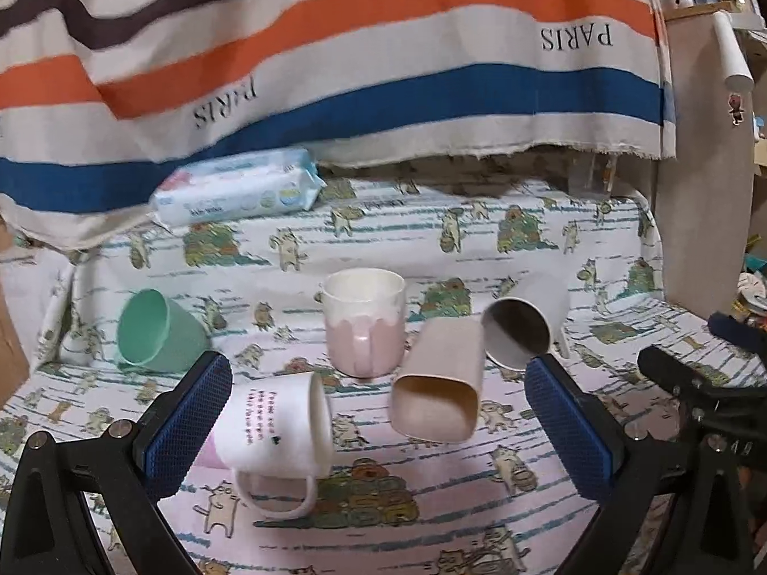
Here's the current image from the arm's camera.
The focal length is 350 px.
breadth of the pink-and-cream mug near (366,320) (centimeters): 7.6
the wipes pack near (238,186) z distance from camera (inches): 14.5
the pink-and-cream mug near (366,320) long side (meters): 0.117
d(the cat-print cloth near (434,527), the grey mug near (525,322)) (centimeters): 28.4
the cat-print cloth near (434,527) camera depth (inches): 6.7
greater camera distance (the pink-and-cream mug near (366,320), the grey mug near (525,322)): grey mug
